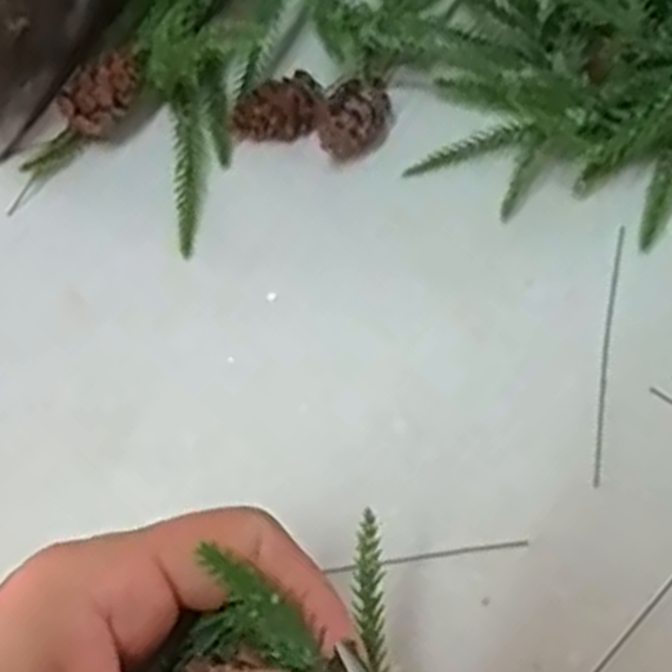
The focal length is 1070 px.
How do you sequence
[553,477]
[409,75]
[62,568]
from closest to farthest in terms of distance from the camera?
[62,568] < [553,477] < [409,75]

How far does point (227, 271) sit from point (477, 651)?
162 millimetres

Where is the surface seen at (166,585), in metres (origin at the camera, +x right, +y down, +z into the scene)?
(-0.036, 0.053, 0.220)

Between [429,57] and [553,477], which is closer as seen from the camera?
[553,477]

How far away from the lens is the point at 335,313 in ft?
1.276

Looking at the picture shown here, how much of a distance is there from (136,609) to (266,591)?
2.9cm

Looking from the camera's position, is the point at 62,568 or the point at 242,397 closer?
the point at 62,568

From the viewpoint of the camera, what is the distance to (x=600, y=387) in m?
0.373

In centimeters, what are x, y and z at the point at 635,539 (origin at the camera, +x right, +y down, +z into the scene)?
(9.8, 6.7, 35.1)

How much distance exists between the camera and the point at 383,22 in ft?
1.330

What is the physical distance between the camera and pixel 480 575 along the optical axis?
0.344 m

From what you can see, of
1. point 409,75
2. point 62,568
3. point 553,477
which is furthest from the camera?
point 409,75

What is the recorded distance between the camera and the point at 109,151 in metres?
0.411

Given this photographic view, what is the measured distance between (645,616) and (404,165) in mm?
184

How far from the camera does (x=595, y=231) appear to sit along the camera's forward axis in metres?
0.401

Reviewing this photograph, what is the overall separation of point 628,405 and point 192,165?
18.2 centimetres

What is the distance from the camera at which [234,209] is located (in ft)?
1.324

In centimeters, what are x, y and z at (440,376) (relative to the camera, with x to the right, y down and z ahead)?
(3.6, 1.5, 37.7)

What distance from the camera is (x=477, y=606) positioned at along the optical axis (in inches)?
13.36

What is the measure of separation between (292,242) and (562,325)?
10.2 cm

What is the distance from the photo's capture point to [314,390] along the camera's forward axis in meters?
0.376

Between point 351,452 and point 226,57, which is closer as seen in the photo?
point 351,452

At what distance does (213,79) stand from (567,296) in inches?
6.33
